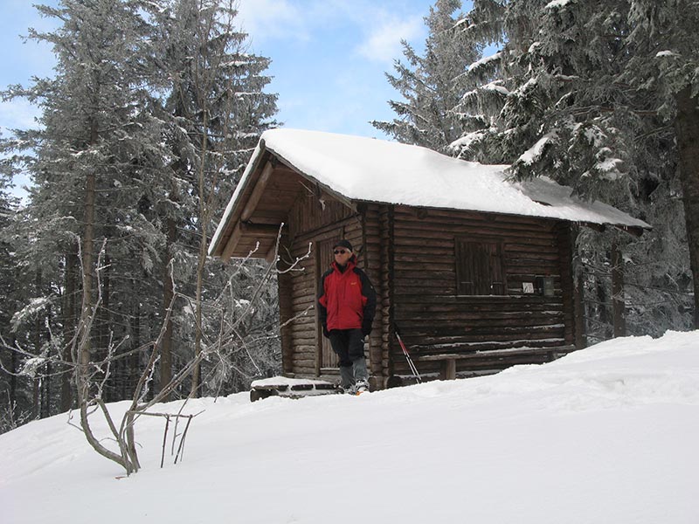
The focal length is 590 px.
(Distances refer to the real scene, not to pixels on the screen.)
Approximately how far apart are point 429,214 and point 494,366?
316 cm

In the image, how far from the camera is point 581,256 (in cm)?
1717

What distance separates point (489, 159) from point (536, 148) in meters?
3.59

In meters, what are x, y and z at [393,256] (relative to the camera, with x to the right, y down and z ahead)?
(0.76, -0.10, 10.19)

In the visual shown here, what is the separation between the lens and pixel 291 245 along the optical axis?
1320 cm

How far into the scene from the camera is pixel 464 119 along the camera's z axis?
17.9 meters

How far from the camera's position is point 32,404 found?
1217 inches

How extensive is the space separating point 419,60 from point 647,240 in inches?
589

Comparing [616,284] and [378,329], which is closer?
[378,329]

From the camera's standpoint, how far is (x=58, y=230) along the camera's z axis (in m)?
16.4

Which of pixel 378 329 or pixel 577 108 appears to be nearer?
pixel 378 329

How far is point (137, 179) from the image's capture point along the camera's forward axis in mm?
18375

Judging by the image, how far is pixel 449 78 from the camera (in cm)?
2545

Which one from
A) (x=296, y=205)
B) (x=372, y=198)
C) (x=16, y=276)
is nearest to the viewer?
(x=372, y=198)

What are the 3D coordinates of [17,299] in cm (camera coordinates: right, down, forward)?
(-1490, 166, 2656)

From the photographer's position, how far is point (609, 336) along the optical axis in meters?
20.8

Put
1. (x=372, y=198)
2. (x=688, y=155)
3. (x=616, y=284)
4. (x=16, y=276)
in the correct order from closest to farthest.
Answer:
(x=372, y=198), (x=688, y=155), (x=616, y=284), (x=16, y=276)

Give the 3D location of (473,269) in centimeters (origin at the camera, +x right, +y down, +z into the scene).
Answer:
(231, 14, 1109)

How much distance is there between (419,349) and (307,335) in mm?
2999

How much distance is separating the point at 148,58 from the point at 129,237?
19.7 ft

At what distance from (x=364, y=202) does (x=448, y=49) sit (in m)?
18.8

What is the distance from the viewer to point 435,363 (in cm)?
1052
